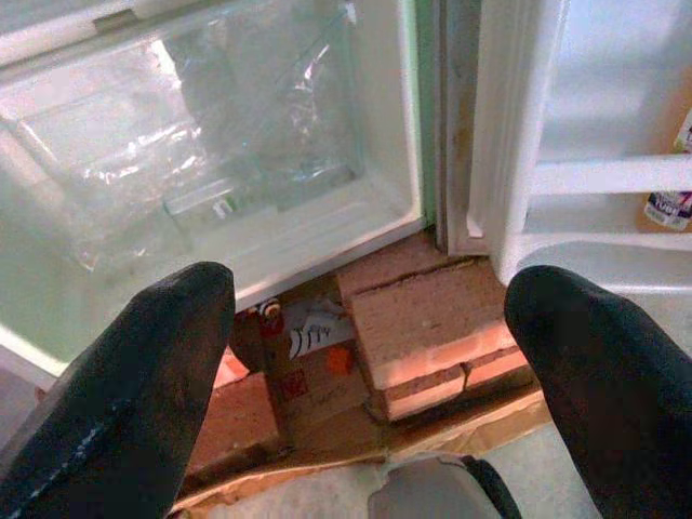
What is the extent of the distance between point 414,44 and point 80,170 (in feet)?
1.046

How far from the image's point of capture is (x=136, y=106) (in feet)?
1.267

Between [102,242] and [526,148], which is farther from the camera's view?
[102,242]

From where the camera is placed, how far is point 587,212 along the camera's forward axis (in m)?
0.304

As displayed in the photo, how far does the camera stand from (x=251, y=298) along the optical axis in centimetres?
46.7

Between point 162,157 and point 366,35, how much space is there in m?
0.222

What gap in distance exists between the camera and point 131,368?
0.202 feet

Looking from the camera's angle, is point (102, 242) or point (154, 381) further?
point (102, 242)

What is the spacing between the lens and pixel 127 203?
0.448 metres

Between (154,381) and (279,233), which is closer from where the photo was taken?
(154,381)

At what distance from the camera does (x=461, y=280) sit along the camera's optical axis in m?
0.476

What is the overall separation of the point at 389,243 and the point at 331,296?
24.8 cm

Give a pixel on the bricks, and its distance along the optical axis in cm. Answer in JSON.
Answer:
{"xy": [426, 331], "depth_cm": 44.8}

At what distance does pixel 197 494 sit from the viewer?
1.646 feet

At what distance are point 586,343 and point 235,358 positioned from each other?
53.0cm

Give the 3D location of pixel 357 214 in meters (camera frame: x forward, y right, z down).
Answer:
(0.494, 0.011, -0.051)

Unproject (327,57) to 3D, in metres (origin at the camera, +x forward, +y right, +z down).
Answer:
(0.414, -0.019, -0.191)

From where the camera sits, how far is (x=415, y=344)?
44.2 centimetres
